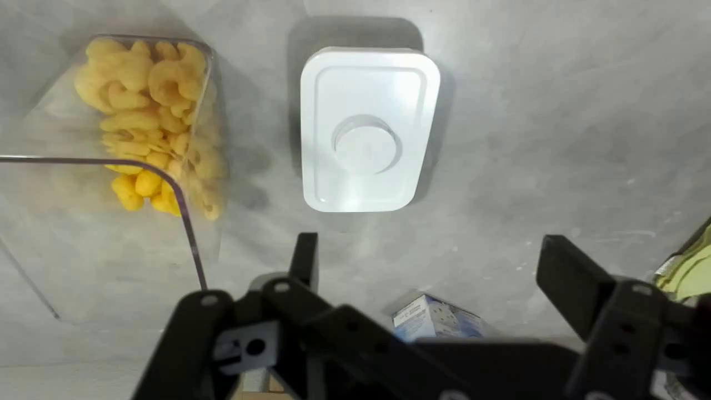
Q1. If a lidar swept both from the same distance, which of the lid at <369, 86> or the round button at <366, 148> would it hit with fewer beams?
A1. the round button

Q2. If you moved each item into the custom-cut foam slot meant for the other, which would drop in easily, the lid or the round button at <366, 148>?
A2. the round button

